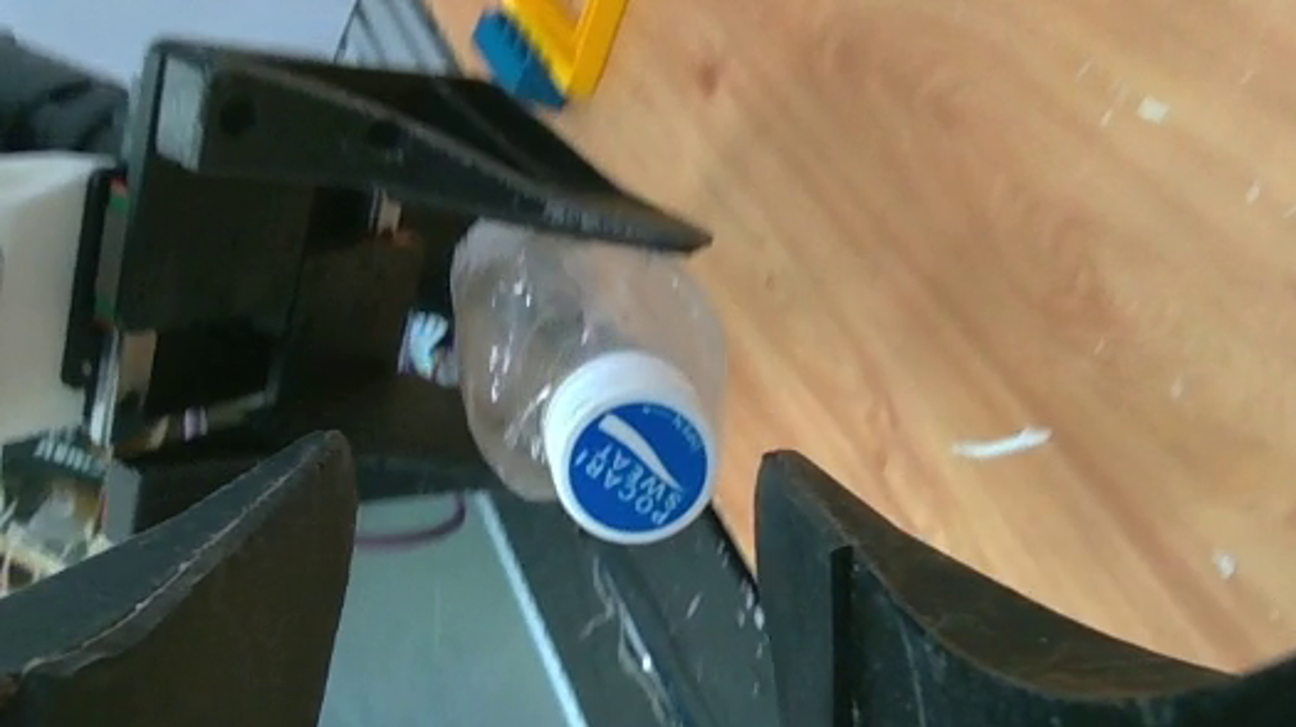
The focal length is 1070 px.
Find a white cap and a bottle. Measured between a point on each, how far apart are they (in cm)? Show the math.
White cap: at (629, 429), depth ≈ 18.2 cm
Bottle: at (592, 354), depth ≈ 20.7 cm
Gap in the image plane ≈ 1.4 cm
Depth gap = 20.7 - 18.2 = 2.5 cm
Straight-line distance = √(gap in the image plane² + depth gap²) = √(1.4² + 2.5²) = 2.9 cm
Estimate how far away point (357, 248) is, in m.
0.270
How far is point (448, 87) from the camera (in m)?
0.262
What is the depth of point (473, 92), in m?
0.268
